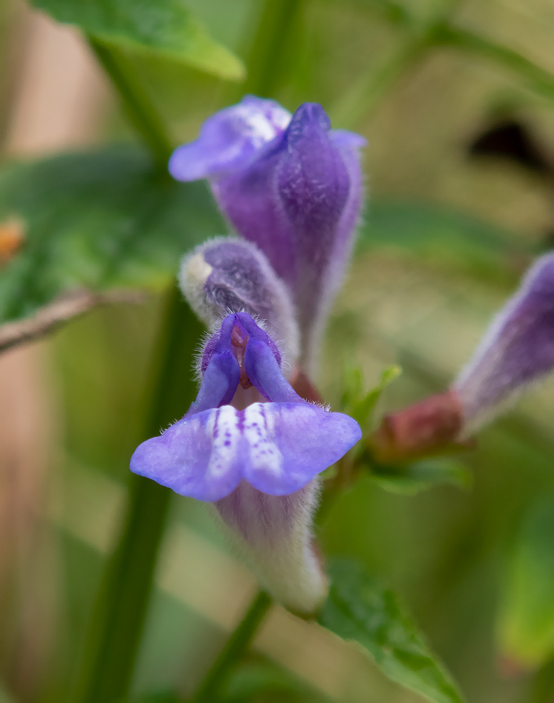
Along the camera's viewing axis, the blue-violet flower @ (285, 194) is 47 millimeters out.
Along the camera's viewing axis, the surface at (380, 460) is 50 millimeters out.
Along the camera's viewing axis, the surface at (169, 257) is 54 millimeters out.
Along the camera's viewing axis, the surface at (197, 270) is 45 millimeters out.
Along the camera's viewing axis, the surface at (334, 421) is 38 millimeters out.
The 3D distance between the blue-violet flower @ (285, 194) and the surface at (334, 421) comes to 13 millimeters.
